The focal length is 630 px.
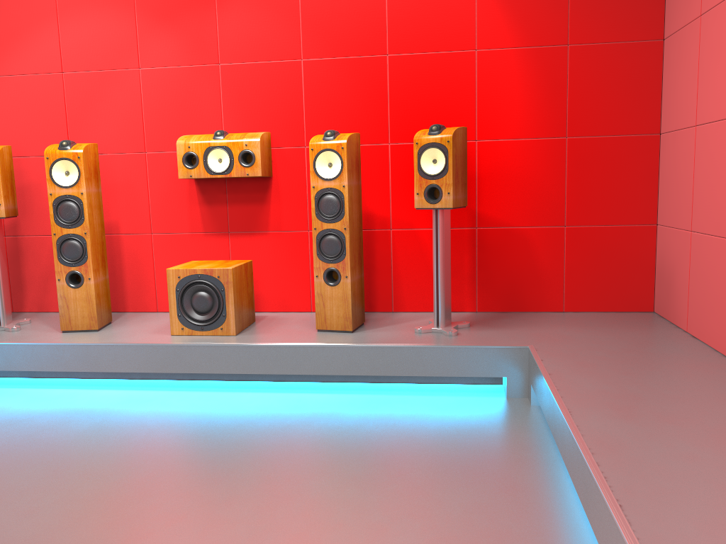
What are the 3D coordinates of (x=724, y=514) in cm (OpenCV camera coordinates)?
(82, 55, 143)

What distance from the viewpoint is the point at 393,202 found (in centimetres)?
371

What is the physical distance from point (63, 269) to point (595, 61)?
3.13 meters

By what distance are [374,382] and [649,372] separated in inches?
52.3

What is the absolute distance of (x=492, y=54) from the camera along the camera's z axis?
352 centimetres

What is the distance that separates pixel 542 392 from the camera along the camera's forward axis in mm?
2504

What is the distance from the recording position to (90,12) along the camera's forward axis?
378cm

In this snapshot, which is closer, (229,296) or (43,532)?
(43,532)

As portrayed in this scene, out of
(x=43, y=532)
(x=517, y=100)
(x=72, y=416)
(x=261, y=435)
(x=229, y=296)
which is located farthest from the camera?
(x=517, y=100)

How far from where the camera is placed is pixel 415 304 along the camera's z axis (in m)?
3.77

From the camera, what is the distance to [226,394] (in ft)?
10.3

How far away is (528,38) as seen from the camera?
3.48 metres

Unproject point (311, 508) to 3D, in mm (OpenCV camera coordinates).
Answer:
(-163, 754, 1999)

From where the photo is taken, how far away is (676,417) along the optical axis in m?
2.02

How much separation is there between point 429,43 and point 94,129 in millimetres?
2098

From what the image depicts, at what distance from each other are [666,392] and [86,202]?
9.61 ft

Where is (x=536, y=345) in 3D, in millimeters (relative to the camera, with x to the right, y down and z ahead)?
(812, 344, 2947)

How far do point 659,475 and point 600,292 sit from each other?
83.6 inches

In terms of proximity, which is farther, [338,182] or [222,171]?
[222,171]

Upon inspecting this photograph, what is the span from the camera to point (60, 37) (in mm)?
3827

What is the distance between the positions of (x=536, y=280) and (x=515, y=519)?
1971mm

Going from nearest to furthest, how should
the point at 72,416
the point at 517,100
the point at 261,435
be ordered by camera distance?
1. the point at 261,435
2. the point at 72,416
3. the point at 517,100

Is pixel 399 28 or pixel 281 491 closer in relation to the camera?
pixel 281 491
